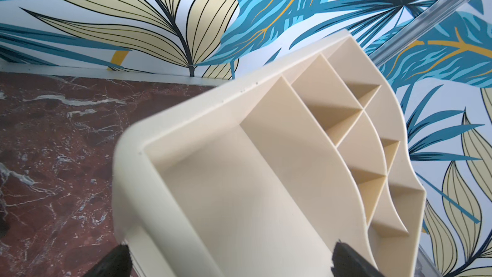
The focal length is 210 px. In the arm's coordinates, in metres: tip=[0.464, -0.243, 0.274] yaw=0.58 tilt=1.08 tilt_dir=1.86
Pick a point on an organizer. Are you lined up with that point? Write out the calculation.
Organizer: pixel (256, 206)
Spot straight below the gripper: (144, 263)
Gap right in the picture ≈ 0.026 m
Gap up in the picture ≈ 0.025 m
Picture right, in the arm's axes = (cos(yaw), sin(yaw)) = (cos(0.58), sin(0.58)) = (0.836, 0.548)
Picture up, in the arm's axes = (-sin(yaw), cos(yaw)) = (-0.548, 0.836)
Move = gap right × picture right + gap up × picture up = 0.026 × (0.836, 0.548) + 0.025 × (-0.548, 0.836) = (0.008, 0.035) m
Target = tip + move = (0.464, -0.243) + (0.008, 0.035) = (0.472, -0.208) m
Length of the move = √(0.008² + 0.035²) = 0.036 m
Lined up (within 0.02 m)? 0.036 ≥ 0.02, so no
